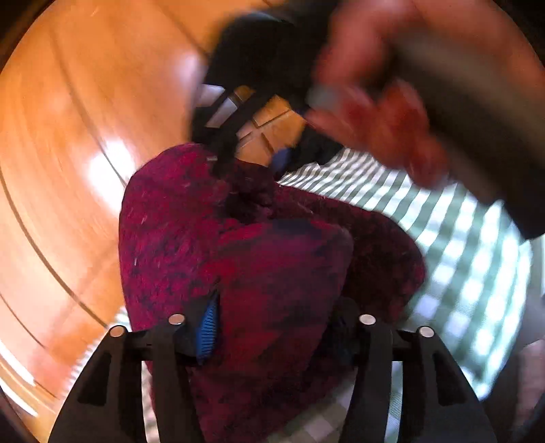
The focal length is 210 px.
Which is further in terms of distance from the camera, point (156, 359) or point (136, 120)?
point (136, 120)

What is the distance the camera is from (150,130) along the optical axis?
1.511 ft

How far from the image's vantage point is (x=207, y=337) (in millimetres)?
74

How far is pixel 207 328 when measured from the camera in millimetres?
77

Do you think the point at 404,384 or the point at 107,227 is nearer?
the point at 404,384

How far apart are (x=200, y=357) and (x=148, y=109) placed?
622 mm

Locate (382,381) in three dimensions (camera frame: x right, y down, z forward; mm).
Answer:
(32, 46, 43)

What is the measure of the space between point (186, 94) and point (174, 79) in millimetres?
68

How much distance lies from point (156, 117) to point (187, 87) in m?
0.12

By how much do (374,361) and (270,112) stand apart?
68.9cm

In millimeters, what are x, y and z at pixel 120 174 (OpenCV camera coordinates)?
(-418, -145, 451)

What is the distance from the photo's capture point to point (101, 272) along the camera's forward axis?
459 mm

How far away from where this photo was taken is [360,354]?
0.06 metres

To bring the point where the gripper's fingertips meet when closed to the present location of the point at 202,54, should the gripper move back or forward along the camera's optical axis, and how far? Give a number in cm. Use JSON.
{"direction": "forward", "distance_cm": 32.8}

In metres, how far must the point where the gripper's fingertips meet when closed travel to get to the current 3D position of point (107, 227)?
0.57

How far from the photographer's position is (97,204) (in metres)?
0.43

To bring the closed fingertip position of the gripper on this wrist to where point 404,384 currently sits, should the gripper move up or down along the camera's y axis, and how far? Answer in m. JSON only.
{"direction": "down", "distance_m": 0.024}

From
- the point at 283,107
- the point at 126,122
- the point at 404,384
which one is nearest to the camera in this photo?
the point at 404,384

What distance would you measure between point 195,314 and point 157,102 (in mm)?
609

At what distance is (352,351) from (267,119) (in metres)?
0.67

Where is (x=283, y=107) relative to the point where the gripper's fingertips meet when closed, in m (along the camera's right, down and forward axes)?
(0.037, -0.435, 0.488)

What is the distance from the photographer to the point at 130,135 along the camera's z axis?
0.44 metres

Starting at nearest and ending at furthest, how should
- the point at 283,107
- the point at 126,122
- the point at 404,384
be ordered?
the point at 404,384
the point at 126,122
the point at 283,107

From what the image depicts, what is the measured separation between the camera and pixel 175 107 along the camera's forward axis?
47.6 centimetres

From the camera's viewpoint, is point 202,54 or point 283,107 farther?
point 283,107

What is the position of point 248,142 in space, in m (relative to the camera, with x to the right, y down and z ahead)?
(-0.074, -0.254, 0.596)

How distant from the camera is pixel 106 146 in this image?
41.0 centimetres
